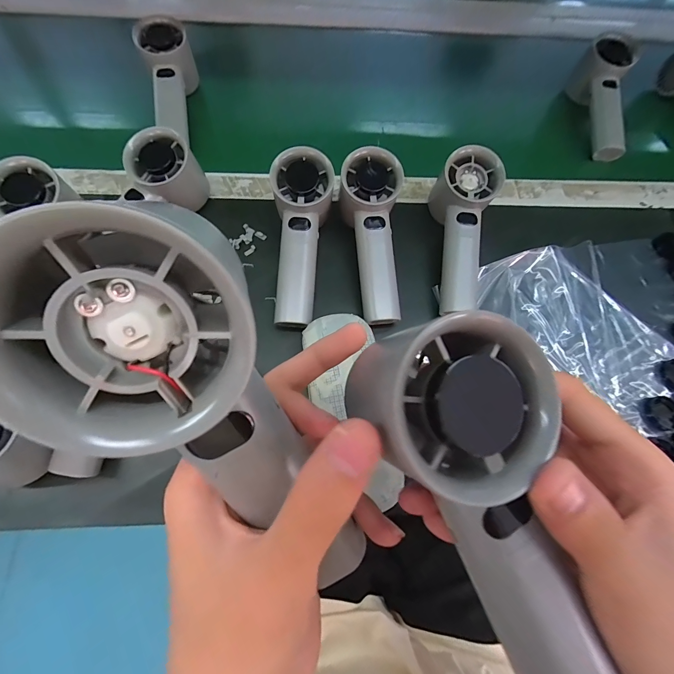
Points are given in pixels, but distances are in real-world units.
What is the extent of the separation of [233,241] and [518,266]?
0.291m

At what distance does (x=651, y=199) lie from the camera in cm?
38.5

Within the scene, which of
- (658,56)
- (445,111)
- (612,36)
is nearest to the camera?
(612,36)

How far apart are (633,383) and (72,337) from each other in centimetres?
41.5

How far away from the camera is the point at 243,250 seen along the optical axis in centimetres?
33.6

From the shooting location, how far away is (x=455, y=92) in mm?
1055

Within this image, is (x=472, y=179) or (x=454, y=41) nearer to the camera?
(x=472, y=179)

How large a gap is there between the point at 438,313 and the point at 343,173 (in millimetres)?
157

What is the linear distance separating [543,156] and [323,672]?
73.4cm

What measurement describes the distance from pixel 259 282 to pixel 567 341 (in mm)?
301

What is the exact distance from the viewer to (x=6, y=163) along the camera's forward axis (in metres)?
0.270

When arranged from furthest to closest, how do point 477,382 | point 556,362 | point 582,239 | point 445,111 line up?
point 445,111 → point 582,239 → point 556,362 → point 477,382

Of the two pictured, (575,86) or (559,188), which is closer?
(559,188)

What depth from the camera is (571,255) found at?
13.56 inches

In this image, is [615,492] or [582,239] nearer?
[615,492]

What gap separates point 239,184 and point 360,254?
0.539 ft

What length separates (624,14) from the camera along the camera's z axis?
1.813 feet

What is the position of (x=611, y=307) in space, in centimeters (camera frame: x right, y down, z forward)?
(27.3, -2.9, 33.6)

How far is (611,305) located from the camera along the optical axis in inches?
13.27

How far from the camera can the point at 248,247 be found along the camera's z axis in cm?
33.8

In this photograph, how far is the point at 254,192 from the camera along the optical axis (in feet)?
1.195

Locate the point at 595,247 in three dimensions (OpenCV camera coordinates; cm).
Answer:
(26.9, -9.3, 35.1)

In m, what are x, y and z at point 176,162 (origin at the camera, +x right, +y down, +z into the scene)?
(-0.143, -0.157, 0.302)
